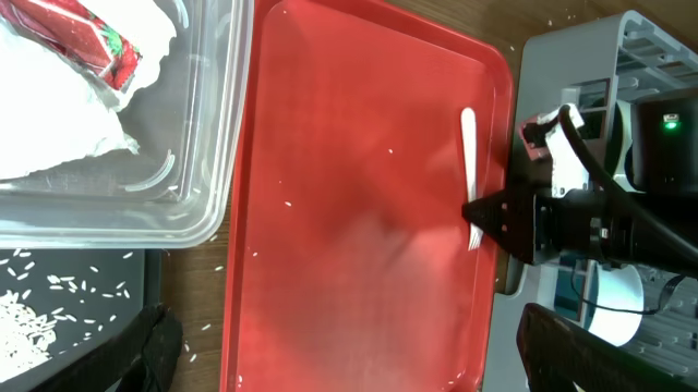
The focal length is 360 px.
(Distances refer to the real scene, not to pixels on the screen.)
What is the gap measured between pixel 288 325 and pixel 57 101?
0.735 ft

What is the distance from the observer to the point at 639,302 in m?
0.37

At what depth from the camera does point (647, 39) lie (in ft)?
1.27

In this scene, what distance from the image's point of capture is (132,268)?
0.799 feet

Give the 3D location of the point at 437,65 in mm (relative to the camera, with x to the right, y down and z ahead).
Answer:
(90, -134, 359)

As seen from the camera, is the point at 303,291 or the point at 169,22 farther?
the point at 303,291

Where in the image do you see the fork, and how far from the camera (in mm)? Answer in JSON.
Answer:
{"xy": [469, 154], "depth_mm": 385}

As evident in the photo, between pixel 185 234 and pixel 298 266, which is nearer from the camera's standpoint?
pixel 185 234

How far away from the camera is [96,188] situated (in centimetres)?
22.7

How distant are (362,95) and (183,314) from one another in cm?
23.3

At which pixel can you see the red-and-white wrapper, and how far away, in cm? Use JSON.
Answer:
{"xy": [93, 38], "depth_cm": 20.8}

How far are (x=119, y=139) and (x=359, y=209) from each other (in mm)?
194

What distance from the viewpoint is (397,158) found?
344 mm

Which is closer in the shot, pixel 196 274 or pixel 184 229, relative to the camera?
pixel 184 229

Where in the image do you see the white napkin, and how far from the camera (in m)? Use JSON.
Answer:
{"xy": [55, 121], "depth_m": 0.190}

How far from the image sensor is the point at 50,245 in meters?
0.14

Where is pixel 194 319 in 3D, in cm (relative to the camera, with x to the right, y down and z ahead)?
(-11.8, 9.3, 26.8)

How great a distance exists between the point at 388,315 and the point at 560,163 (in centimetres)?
20.9

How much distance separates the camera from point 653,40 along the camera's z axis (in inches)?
15.36

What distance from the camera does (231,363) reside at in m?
0.28
